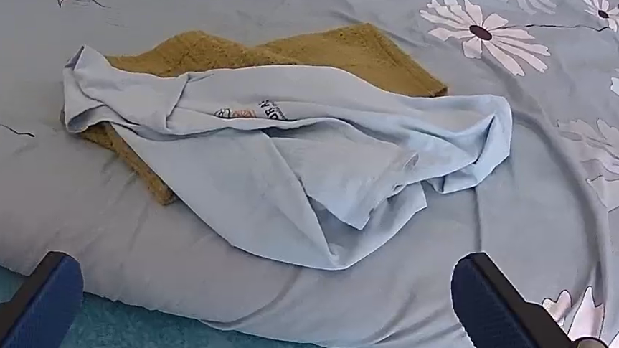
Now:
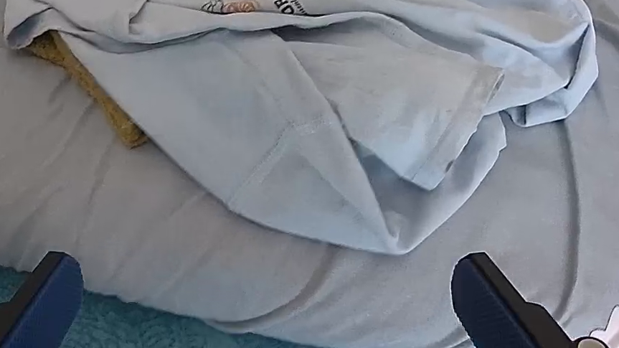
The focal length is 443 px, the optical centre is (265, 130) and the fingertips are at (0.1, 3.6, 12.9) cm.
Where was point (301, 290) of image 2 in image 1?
[273, 298]
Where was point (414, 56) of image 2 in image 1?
[353, 145]
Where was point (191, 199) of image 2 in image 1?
[204, 238]
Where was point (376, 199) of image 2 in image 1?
[324, 234]
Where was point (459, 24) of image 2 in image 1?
[390, 124]
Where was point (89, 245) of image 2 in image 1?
[129, 269]
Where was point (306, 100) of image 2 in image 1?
[280, 173]
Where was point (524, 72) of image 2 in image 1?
[439, 154]
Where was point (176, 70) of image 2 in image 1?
[197, 154]
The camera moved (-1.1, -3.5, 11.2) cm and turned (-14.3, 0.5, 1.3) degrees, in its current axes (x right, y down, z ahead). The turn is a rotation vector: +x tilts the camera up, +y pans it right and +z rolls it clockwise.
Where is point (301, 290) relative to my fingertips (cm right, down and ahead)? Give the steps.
Match in image 1: (273, 298)
Lens distortion: small
Without the rotation = (273, 298) rotated by (14.3, -0.5, -1.3) degrees = (271, 180)
Disparity in y = 180 - 290 = -110 px
Pixels from centre = 180 - 130 = 50 px
Depth = (focal length · move down - pixels from centre · move ahead) / disparity = (443 · (-3.5) - 50 · 11.2) / (-110) = (-1550.5 - 560) / (-110) = -2110.5 / (-110) = 19.2 cm
Right of the camera ≈ 1.6 cm
Down from the camera ≈ 7.3 cm
From the fingertips = (right, down, depth) - fingertips = (1.6, 7.3, 19.2) - (0.1, 3.6, 12.9) = (1.5, 3.7, 6.3) cm
Between the fingers? no
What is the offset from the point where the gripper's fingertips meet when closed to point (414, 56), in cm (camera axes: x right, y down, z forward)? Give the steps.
Match in image 1: (353, 145)
Lens distortion: too large to triangulate
Estimated depth ≈ 21.4 cm
Right of the camera ≈ 7.6 cm
Down from the camera ≈ -3.8 cm
From the fingertips = (right, down, depth) - fingertips = (7.6, -3.8, 21.4) - (0.1, 3.6, 12.9) = (7.5, -7.4, 8.5) cm
Between the fingers? no
